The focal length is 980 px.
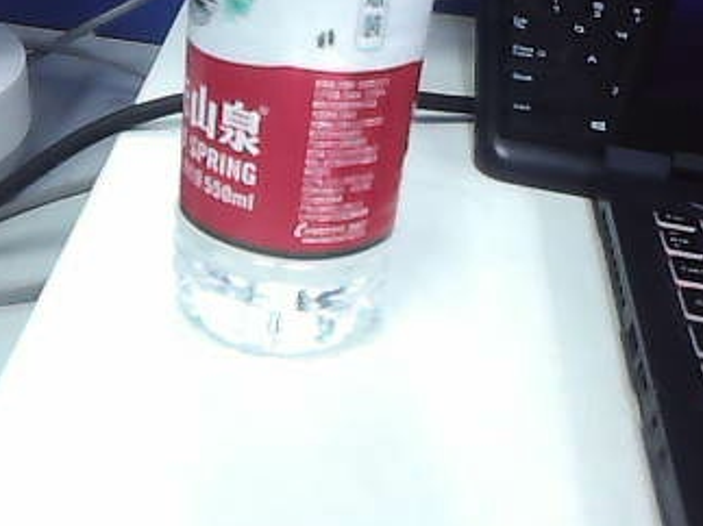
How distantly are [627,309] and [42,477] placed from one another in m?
0.18

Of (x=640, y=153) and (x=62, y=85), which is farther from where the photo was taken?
(x=62, y=85)

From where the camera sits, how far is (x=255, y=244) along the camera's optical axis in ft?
0.86

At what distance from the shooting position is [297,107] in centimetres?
24.1

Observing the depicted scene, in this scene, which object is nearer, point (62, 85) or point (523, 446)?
point (523, 446)

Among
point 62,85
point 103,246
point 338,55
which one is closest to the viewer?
point 338,55

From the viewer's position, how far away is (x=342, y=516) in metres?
0.24

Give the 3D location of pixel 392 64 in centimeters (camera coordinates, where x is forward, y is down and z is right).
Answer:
(24.3, -5.0, 1.0)

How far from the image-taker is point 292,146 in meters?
0.25

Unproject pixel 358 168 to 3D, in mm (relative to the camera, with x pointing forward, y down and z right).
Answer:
(254, -25, 2)

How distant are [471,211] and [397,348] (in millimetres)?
99

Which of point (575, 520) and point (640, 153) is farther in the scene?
point (640, 153)

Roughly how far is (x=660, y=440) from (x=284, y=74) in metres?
0.13

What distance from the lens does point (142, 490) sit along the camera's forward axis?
235 mm

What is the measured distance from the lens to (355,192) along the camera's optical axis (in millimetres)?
259

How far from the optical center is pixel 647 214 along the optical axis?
35.4 centimetres

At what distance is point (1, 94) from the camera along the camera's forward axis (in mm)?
406

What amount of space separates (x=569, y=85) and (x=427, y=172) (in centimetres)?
7.6

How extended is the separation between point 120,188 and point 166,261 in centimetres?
5.0

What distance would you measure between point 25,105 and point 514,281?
0.23 meters

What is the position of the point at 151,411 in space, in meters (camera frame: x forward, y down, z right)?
(0.257, 0.038, -0.051)

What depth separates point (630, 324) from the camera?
30.4 centimetres

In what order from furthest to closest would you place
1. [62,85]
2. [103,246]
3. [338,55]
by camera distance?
[62,85] → [103,246] → [338,55]
